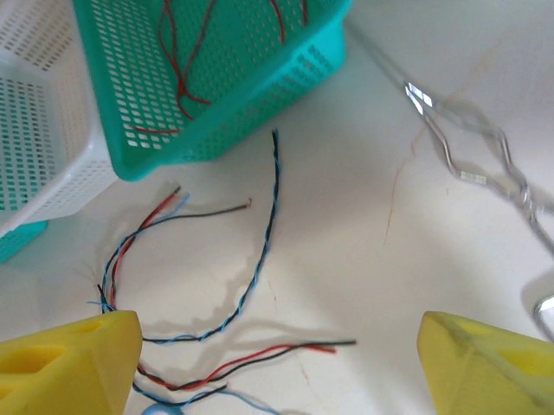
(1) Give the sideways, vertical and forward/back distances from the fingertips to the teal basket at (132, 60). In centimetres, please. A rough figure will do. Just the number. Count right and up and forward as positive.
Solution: (-18, +5, +37)
